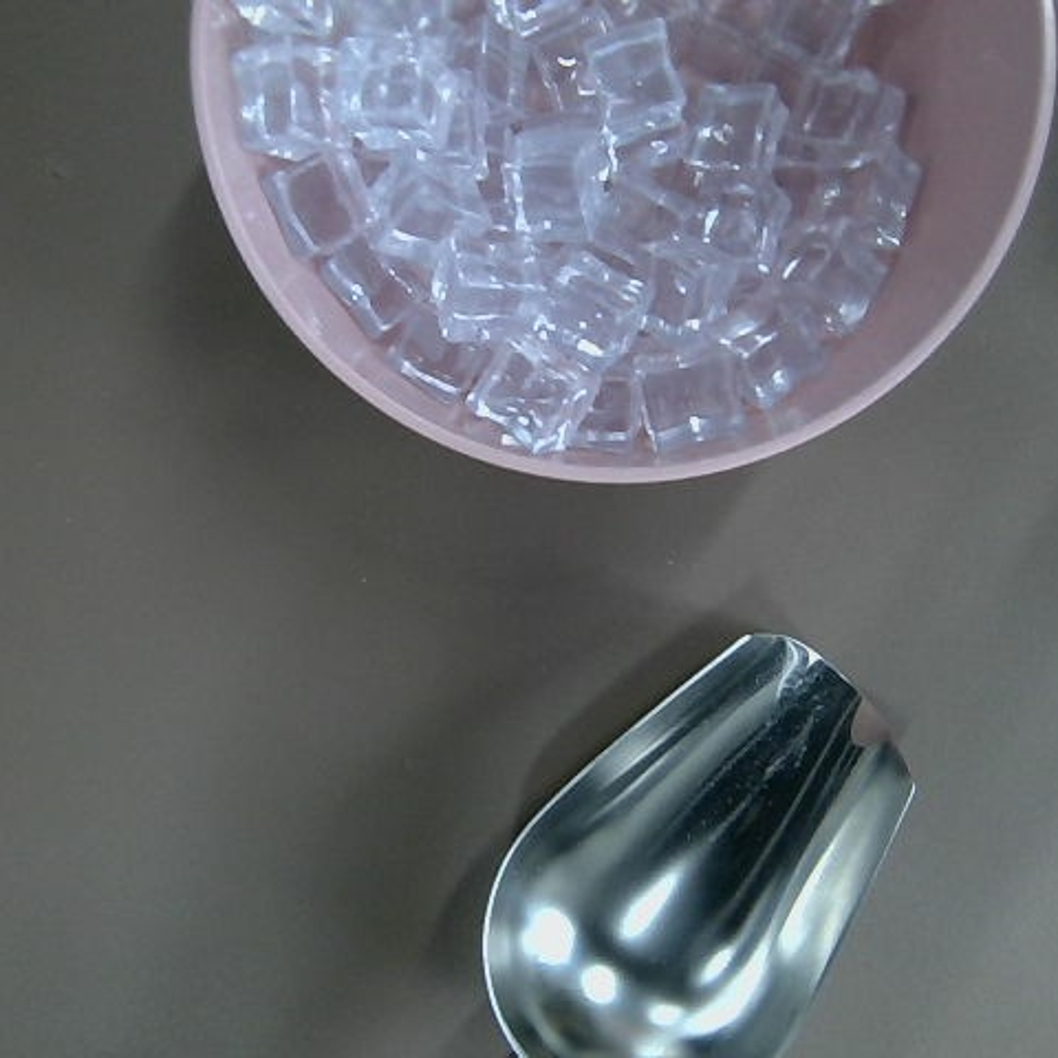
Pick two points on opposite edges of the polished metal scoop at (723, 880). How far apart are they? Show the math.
Actual span ≈ 9.6 cm
Endpoints: (556, 798), (841, 938)
Apparent span = √((841 - 556)² + (938 - 798)²) = 318 px
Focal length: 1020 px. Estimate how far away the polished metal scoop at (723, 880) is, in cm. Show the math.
Depth = focal length · actual span / apparent span = 1020 · 9.6 / 318 = 30.8 cm
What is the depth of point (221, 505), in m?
0.335
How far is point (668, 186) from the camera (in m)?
0.286
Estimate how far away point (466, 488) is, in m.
0.333
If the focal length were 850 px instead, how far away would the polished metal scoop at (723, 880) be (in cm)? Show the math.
Depth = focal length · actual span / apparent span = 850 · 9.6 / 318 = 25.7 cm
